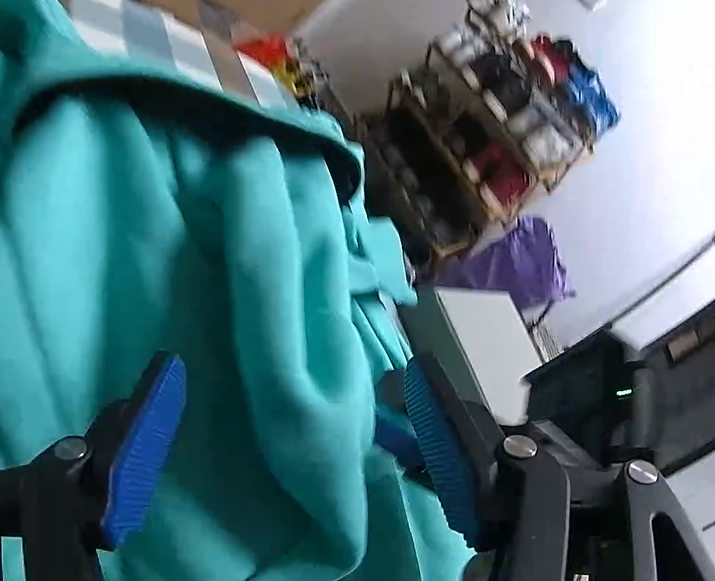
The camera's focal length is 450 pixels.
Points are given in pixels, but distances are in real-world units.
The distance from the point at column 398, row 92 to the point at column 519, row 194 is 0.56 m.
The direct distance between the point at column 621, row 278 and the point at column 405, row 154 works out to 0.89 m.
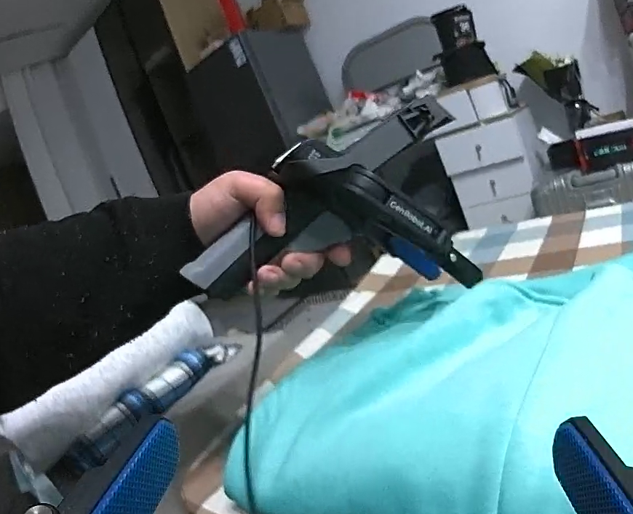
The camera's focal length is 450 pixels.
The distance from the point at column 70, row 308 to the point at column 608, row 472 is 0.34 m.
The direct distance between the point at column 62, row 125 and the point at column 477, row 203 works out to 2.91 m.
